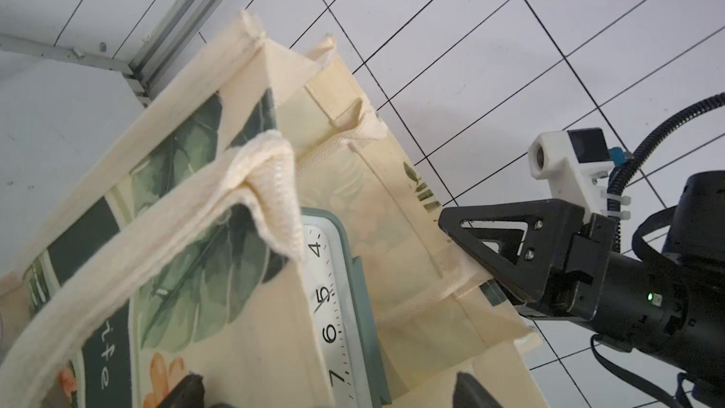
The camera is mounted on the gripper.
the canvas bag near (430, 273) L/R of the gripper ... right
the canvas bag near (430, 273) depth along approach from fingertips (cm) ... 15.1
fingertip plane to the clock near (334, 273) (cm) ... 10.7
